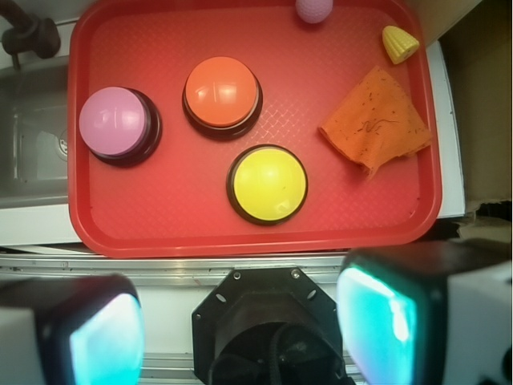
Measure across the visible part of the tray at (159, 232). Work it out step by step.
Real size ≈ 40.8 cm
Edge pixels: (68, 129), (435, 126)
Size in pixels = sqrt((435 - 68)^2 + (129 - 126)^2) = 367 px
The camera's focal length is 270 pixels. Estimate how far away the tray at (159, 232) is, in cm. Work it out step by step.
Depth = focal length * real size / size in pixels = 270 * 40.8 / 367 = 30.0 cm
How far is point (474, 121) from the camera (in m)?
0.284
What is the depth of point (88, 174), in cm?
28.9
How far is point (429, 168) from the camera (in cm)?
28.7
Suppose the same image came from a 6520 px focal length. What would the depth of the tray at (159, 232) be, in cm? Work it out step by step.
Depth = focal length * real size / size in pixels = 6520 * 40.8 / 367 = 724.8 cm
